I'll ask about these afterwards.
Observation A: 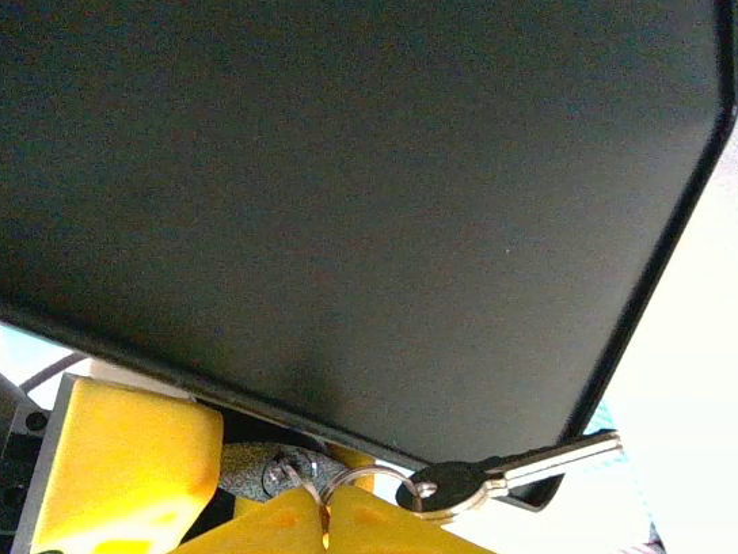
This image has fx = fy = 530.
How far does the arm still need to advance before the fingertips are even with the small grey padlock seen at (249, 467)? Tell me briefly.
16 mm.
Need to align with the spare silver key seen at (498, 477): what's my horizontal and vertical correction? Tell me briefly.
You'd go 32 mm right and 3 mm up.
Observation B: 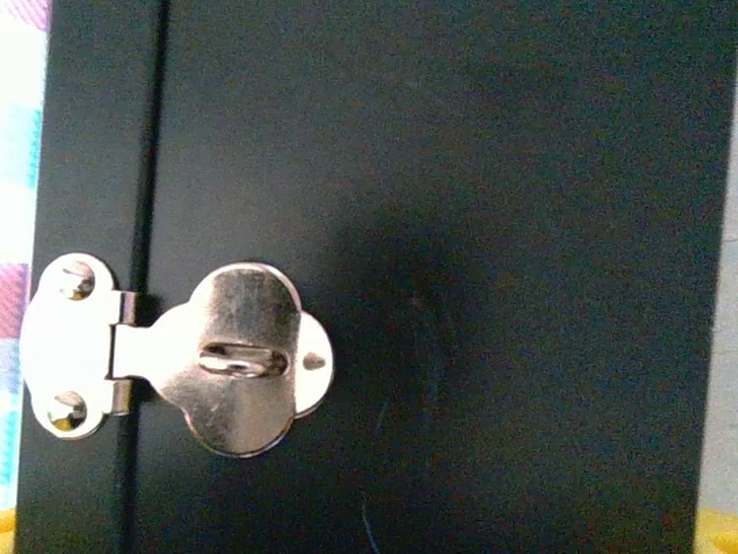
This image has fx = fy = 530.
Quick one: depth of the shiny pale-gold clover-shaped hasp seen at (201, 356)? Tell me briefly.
71 mm or so.
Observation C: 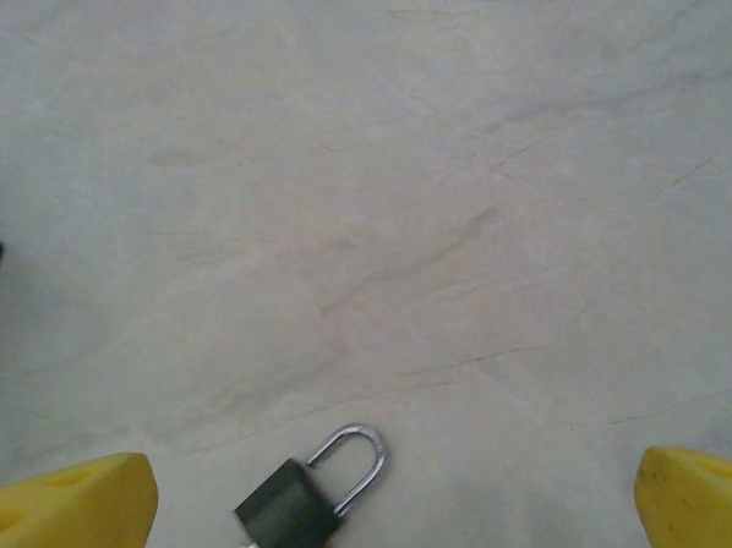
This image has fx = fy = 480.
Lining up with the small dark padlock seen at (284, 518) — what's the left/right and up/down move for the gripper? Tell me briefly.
38 mm left and 75 mm down, roughly.
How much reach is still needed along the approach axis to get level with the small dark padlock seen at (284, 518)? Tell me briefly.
The small dark padlock seen at (284, 518): 51 mm.
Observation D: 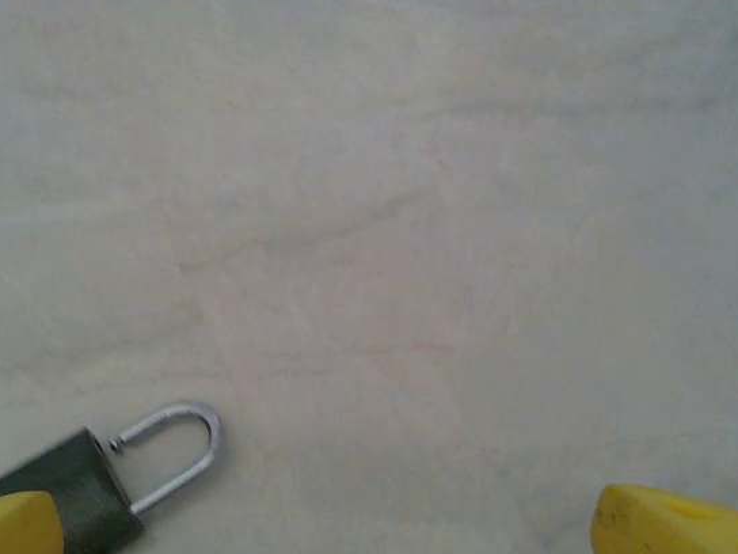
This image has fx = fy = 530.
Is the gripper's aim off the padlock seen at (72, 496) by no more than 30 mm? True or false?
false
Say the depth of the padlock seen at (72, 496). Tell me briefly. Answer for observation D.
Estimated at 130 mm.
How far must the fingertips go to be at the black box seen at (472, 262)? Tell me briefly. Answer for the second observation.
About 52 mm straight-line.
